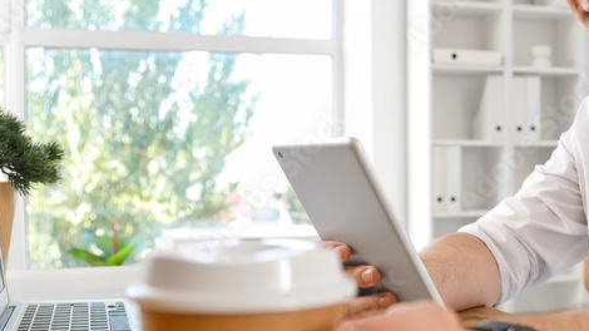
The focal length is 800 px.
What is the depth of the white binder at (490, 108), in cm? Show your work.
Endpoints: (490, 75), (490, 140)
Actual span: about 33.8 cm
Span in the image = 140 - 75 = 65 px
Distance = focal length * actual span / span in the image = 800 * 33.8 / 65 = 416.0 cm
